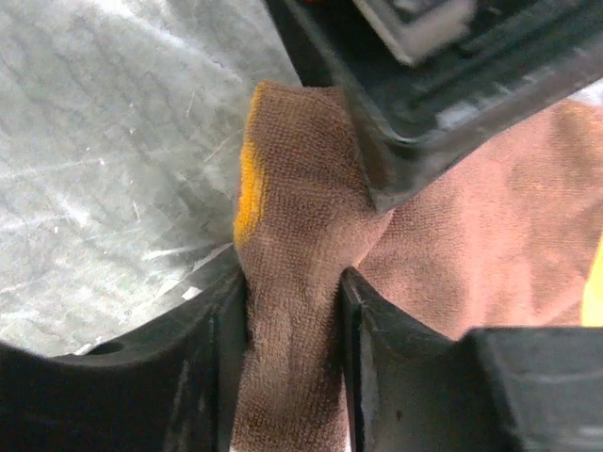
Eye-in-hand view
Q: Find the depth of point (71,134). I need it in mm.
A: 127 mm
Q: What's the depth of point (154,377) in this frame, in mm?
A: 63 mm
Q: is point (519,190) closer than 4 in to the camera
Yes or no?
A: No
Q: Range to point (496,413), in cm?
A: 3.2 cm
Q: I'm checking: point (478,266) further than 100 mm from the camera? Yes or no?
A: Yes
